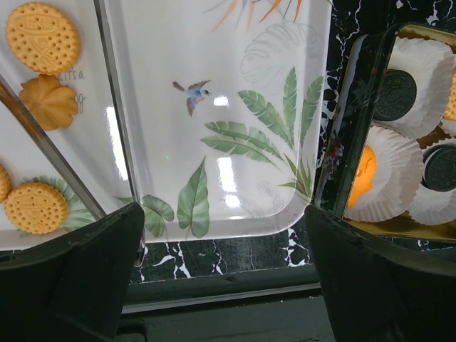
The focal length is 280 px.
Should the camera pan left to bring the round orange cookie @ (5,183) to the centre of the shot? -> Yes
One statement says the round orange cookie is right of the image centre; another says it is left. Which should be accepted, the second or the first? -> The second
